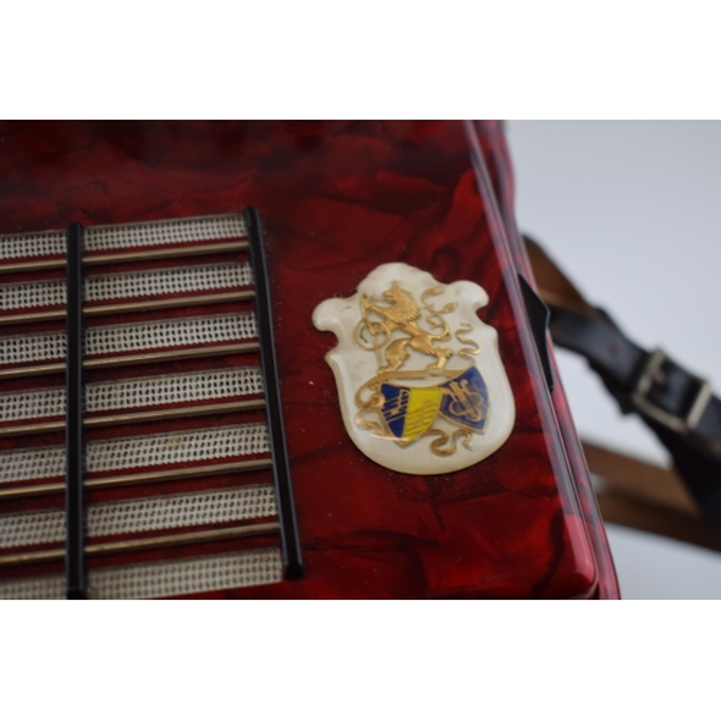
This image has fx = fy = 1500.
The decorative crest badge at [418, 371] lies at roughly 13 in from the camera.
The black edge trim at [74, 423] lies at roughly 12 in from the camera.
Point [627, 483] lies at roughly 19 in from the camera.
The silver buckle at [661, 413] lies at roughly 17 in from the camera.
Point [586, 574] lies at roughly 12 in from the camera.
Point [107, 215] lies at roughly 14 in from the camera.
